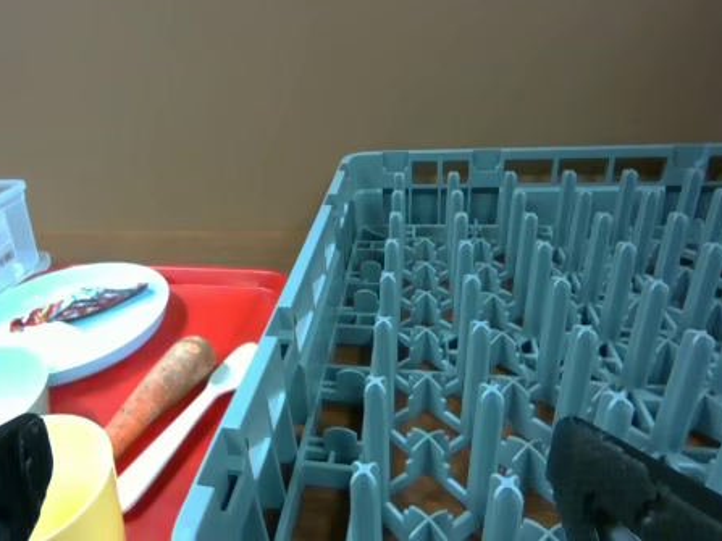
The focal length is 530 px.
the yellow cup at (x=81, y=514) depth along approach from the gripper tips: 7.0 centimeters
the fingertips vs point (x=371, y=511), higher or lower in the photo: higher
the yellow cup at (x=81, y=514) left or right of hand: left
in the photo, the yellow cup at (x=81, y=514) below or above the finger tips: below
